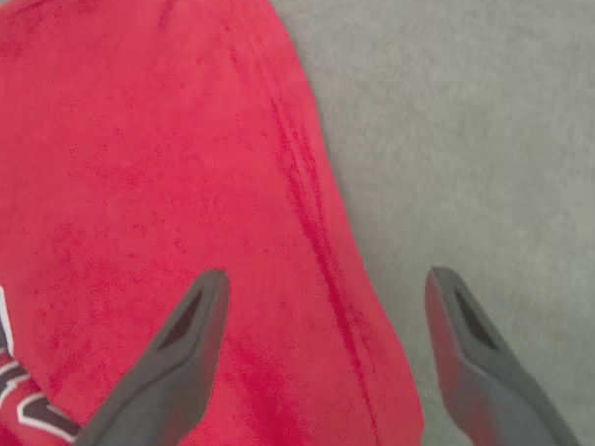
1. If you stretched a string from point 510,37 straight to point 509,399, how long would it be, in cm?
19.7cm
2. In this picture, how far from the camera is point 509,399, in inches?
2.9in
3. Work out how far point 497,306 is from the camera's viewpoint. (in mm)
184mm
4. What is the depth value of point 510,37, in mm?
221mm
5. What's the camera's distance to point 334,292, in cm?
19.3cm
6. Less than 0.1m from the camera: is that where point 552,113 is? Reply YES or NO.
NO
